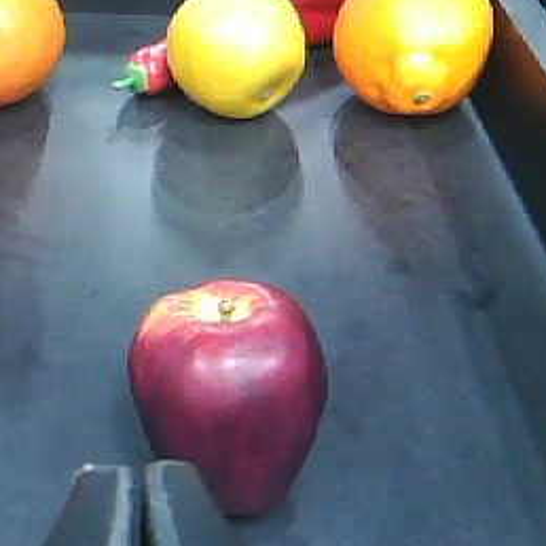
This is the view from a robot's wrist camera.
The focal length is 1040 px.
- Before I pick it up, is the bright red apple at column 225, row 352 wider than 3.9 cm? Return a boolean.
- True
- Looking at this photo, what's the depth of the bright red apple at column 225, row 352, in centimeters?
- About 36.4 cm
